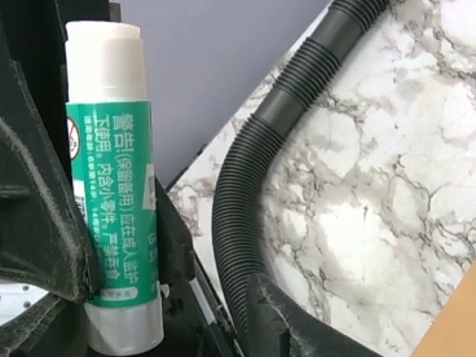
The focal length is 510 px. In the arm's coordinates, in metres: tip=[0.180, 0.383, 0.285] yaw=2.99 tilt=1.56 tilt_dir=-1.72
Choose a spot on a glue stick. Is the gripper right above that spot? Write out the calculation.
Glue stick: pixel (109, 106)
Going straight down, the gripper lands at: (166, 286)
Error right in the image ≈ 0.034 m, ignoring height (the point only appears left of the landing spot because of the viewpoint)
Error up in the image ≈ 0.009 m
Image right, in the arm's axes = (cos(yaw), sin(yaw)) = (cos(2.99), sin(2.99)) = (-0.989, 0.151)
Image up, in the arm's axes = (-sin(yaw), cos(yaw)) = (-0.151, -0.989)
Move = error right × image right + error up × image up = 0.034 × (-0.989, 0.151) + 0.009 × (-0.151, -0.989) = (-0.035, -0.004) m
Goal = tip + move = (0.180, 0.383) + (-0.035, -0.004) = (0.145, 0.379) m
Distance to move = √((-0.035)² + (-0.004)²) = 0.035 m
Lined up (within 0.02 m)? 0.035 ≥ 0.02, so no
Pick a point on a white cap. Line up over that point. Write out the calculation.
White cap: pixel (102, 51)
Going straight down, the gripper lands at: (166, 286)
Error right in the image ≈ 0.039 m, ignoring height (the point only appears left of the landing spot because of the viewpoint)
Error up in the image ≈ 0.017 m
Image right, in the arm's axes = (cos(yaw), sin(yaw)) = (cos(2.99), sin(2.99)) = (-0.989, 0.151)
Image up, in the arm's axes = (-sin(yaw), cos(yaw)) = (-0.151, -0.989)
Move = error right × image right + error up × image up = 0.039 × (-0.989, 0.151) + 0.017 × (-0.151, -0.989) = (-0.041, -0.011) m
Goal = tip + move = (0.180, 0.383) + (-0.041, -0.011) = (0.139, 0.372) m
Distance to move = √((-0.041)² + (-0.011)²) = 0.042 m
Already lined up (within 0.02 m)? 0.042 ≥ 0.02, so no
